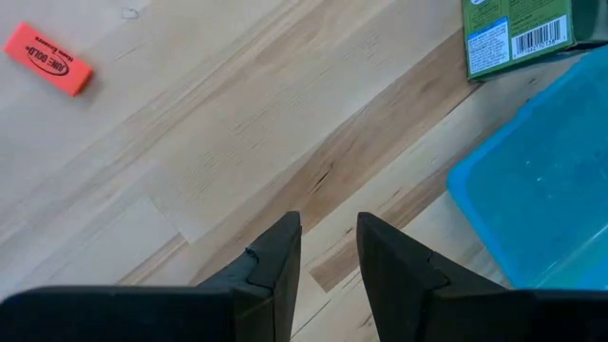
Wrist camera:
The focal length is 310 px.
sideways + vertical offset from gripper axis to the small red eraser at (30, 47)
Left 0.175 m, up 0.064 m.

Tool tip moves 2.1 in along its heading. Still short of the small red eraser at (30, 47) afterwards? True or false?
True.

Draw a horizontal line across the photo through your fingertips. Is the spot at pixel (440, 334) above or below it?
Below.

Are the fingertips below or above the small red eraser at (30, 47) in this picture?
Below.

